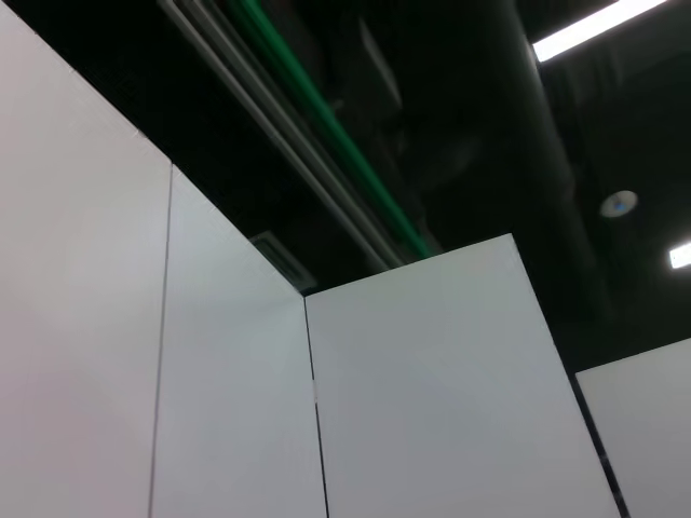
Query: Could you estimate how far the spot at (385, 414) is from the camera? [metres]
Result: It's 1.053 m away.
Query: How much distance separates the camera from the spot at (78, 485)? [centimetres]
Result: Approximately 55.1 cm.
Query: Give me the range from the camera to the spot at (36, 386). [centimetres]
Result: Looks like 54.0 cm.
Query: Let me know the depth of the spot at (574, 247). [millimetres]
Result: I'd say 4583 mm.
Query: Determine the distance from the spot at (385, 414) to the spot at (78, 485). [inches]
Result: My estimate is 23.0 in.
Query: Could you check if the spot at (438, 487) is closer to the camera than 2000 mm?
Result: Yep
